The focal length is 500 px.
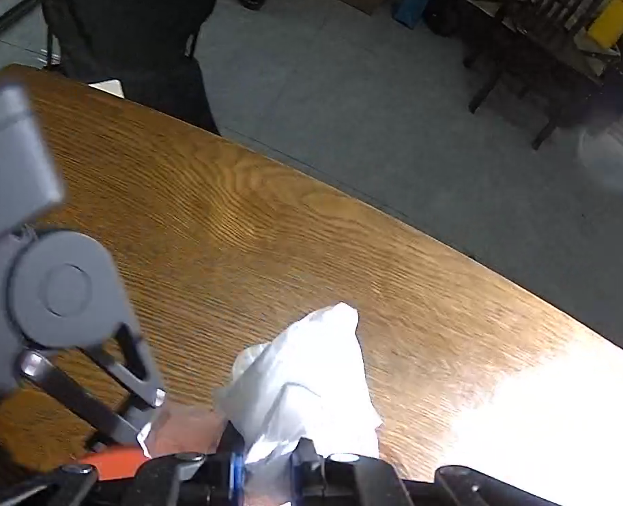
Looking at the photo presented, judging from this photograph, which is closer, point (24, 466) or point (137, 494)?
point (137, 494)

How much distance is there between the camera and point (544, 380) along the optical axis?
378mm

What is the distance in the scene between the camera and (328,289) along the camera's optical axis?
343 mm

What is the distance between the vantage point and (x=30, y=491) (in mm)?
68

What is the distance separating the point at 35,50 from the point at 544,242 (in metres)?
1.85

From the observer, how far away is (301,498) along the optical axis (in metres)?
0.09

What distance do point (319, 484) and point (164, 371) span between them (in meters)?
0.20

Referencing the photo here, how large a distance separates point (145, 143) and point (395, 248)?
0.669ft

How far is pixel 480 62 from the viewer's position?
2241 millimetres

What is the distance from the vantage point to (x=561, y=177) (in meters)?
2.00

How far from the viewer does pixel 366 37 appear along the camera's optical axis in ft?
6.60

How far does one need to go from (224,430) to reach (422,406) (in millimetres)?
232

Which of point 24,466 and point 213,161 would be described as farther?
point 213,161

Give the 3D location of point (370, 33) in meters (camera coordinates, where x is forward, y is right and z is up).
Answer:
(2.046, 0.267, 0.948)

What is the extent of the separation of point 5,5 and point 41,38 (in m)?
0.28

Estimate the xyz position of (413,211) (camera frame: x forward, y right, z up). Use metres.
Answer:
(1.523, 0.308, 0.130)

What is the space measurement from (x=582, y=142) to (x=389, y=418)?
2472 mm

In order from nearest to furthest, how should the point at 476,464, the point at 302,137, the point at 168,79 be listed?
the point at 476,464, the point at 168,79, the point at 302,137

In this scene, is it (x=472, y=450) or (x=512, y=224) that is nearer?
(x=472, y=450)

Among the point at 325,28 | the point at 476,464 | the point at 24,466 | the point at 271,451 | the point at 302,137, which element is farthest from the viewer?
the point at 325,28

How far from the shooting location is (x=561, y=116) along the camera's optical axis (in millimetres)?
2012

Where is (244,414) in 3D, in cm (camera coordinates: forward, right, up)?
(11.9, -1.6, -3.9)

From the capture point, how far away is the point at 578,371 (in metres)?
0.40
